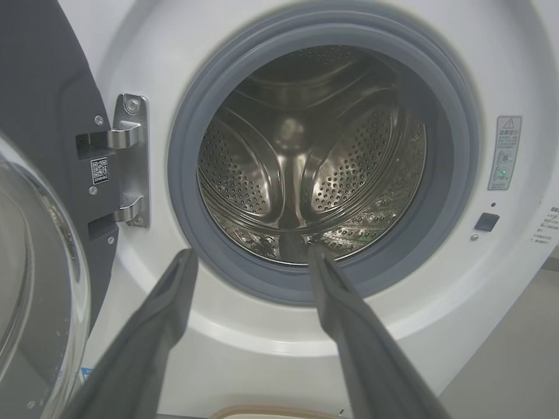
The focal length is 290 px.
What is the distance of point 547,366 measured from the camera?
76.7cm

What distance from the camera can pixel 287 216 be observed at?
2.178ft

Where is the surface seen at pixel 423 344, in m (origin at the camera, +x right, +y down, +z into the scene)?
(0.194, 0.184, 0.401)

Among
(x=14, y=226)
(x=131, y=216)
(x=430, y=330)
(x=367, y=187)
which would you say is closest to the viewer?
(x=14, y=226)

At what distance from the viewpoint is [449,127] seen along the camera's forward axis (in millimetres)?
278

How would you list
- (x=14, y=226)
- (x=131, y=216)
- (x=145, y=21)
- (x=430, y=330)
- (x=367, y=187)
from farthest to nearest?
1. (x=367, y=187)
2. (x=430, y=330)
3. (x=131, y=216)
4. (x=145, y=21)
5. (x=14, y=226)

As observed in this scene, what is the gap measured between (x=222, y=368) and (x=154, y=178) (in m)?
0.284

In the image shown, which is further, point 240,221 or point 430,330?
point 240,221

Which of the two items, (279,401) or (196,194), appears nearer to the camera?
(196,194)

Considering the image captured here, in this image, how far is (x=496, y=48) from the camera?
246 mm

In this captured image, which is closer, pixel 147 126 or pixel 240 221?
pixel 147 126

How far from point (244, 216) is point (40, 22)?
1.715 feet

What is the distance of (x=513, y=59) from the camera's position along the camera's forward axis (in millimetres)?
251

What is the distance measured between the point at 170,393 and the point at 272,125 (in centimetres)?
49.5

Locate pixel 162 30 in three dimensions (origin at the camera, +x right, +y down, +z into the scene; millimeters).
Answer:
(-95, -145, 220)

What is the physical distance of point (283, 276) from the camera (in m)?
0.384

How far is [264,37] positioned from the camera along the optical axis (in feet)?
0.759

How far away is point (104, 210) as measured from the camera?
235 mm

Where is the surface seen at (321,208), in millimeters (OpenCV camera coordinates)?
(92, -3, 657)

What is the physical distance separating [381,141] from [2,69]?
562 millimetres

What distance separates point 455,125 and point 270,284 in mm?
263

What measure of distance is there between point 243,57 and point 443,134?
207 mm

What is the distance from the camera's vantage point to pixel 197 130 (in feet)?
0.851
